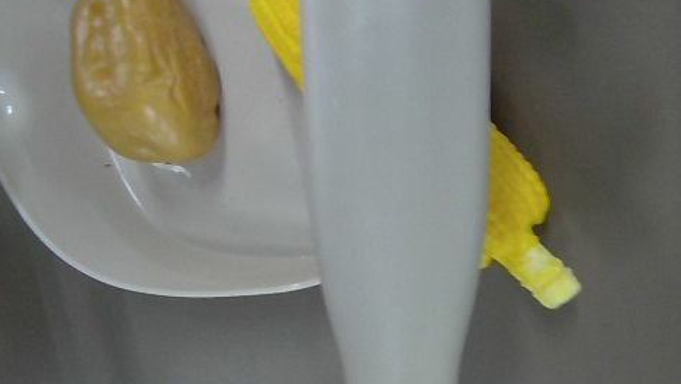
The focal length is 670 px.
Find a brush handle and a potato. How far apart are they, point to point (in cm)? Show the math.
Brush handle: pixel (395, 13), depth ≈ 10.3 cm
Potato: pixel (144, 72), depth ≈ 31.0 cm
Difference across the image ≈ 11.5 cm
Depth difference = 31.0 − 10.3 = 20.7 cm
Straight-line distance = √(difference across the image² + depth difference²) = √(11.5² + 20.7²) = 23.7 cm
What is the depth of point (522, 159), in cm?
25.8
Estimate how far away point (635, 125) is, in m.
0.252
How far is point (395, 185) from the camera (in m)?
0.106
